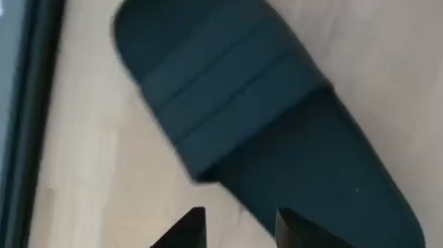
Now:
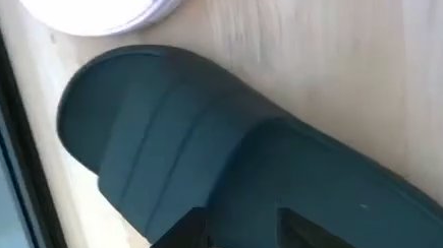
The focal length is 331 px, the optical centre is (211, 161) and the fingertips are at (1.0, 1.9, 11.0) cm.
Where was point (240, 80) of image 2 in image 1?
[306, 51]
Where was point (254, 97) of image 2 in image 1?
[311, 71]
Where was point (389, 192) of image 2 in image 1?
[382, 184]
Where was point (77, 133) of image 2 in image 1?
[133, 36]
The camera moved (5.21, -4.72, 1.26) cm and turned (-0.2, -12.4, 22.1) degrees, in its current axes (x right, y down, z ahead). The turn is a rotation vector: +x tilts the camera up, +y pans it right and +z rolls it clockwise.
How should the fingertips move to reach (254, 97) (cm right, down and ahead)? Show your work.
In image 1: (311, 71)
Lens distortion: small
Without the rotation = (311, 71) rotated by (0.2, 12.4, -22.1) degrees = (347, 14)
Shift in x = 347 − 254 = 93 px
Pixels from centre = 347 − 211 = 136 px
Depth = (focal length × move right − pixels from centre × move ahead) / shift = (331 × 5.21 − 136 × 1.26) / 93 = (1724.51 − 171.36) / 93 = 1553.15 / 93 = 16.7 cm
Right of the camera = (x − centre x) × depth / focal length = (254 − 211) × 16.7 / 331 = 2.2 cm
Down from the camera = (y − centre y) × depth / focal length = (97 − 161) × 16.7 / 331 = -3.2 cm
From the fingertips = (right, down, depth) − fingertips = (2.2, -3.2, 16.7) − (1.0, 1.9, 11.0) = (1.2, -5.1, 5.7) cm
Between the fingers? no
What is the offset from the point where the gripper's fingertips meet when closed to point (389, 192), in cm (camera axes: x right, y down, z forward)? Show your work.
In image 1: (382, 184)
Lens distortion: small
Without the rotation = (382, 184) rotated by (0.2, 12.4, -22.1) degrees = (479, 95)
Shift in y = 95 − 192 = -97 px
Pixels from centre = 95 − 161 = -66 px
Depth = (focal length × move down − pixels from centre × move ahead) / shift = (331 × (-4.72) − (-66) × 1.26) / (-97) = (-1562.32 − (-83.16)) / (-97) = -1479.16 / (-97) = 15.2 cm
Right of the camera = (x − centre x) × depth / focal length = (389 − 211) × 15.2 / 331 = 8.2 cm
Down from the camera = (y − centre y) × depth / focal length = (192 − 161) × 15.2 / 331 = 1.4 cm
From the fingertips = (right, down, depth) − fingertips = (8.2, 1.4, 15.2) − (1.0, 1.9, 11.0) = (7.2, -0.5, 4.2) cm
Between the fingers? no
